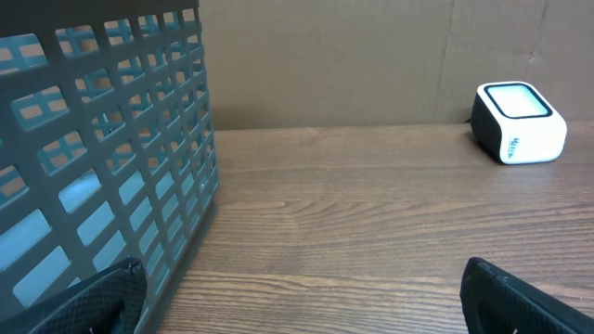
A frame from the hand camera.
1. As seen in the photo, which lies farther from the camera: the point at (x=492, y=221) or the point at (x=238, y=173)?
the point at (x=238, y=173)
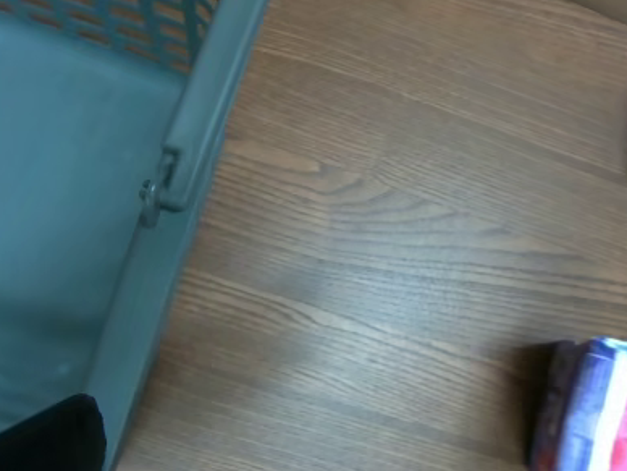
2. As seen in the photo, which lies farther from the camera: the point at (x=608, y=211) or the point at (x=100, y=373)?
the point at (x=608, y=211)
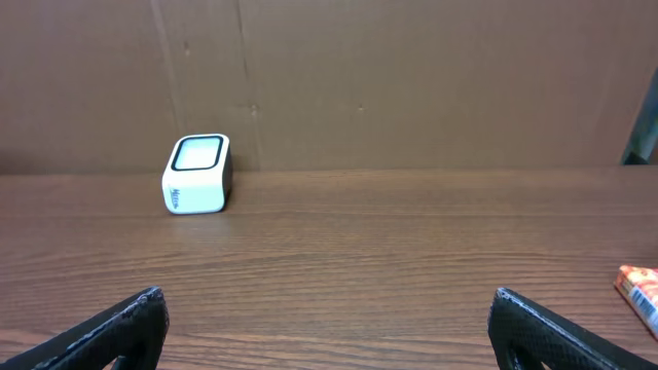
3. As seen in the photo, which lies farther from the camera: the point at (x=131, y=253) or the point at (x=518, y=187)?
the point at (x=518, y=187)
